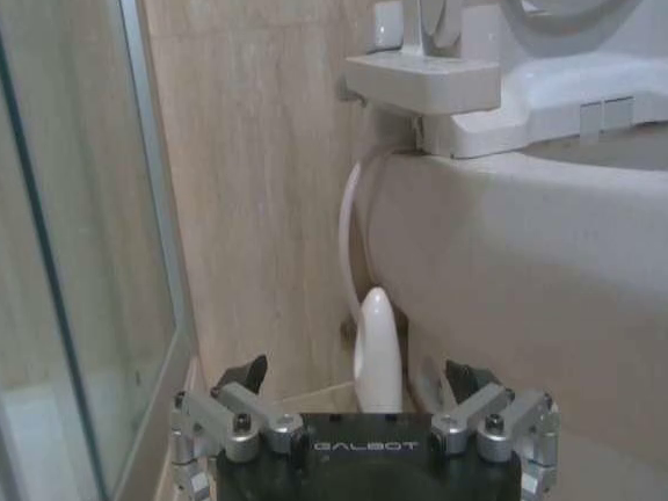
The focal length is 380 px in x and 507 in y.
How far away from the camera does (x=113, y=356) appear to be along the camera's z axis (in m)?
0.481

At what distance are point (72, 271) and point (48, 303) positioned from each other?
0.071 meters

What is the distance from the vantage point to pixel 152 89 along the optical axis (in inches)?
26.18

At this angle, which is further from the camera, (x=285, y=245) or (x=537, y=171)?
(x=285, y=245)

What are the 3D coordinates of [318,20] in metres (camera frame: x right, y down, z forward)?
(-0.031, -0.330, 0.717)

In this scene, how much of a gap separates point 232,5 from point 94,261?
0.424 meters

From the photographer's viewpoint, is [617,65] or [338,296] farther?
[338,296]

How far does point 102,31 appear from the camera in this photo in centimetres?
59.4

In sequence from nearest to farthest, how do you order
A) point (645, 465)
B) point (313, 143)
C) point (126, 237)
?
point (645, 465) → point (126, 237) → point (313, 143)

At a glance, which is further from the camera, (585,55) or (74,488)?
(585,55)

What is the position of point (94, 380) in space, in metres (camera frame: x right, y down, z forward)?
(-0.262, 0.107, 0.413)

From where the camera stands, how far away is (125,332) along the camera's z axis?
0.534 metres

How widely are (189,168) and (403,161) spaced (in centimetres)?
41.6

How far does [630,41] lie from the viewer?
1.589 feet

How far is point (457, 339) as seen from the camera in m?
0.430

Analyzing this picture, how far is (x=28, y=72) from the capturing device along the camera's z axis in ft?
1.159

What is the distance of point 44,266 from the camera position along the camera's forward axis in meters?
0.343

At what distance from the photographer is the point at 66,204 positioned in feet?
1.348

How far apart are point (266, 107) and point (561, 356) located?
58.3 centimetres

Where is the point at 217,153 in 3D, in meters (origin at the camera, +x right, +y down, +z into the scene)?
(-0.220, -0.137, 0.710)

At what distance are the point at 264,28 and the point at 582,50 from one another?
518 millimetres

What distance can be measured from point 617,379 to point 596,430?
0.053 m

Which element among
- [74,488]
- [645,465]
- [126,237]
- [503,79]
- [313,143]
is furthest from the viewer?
[313,143]
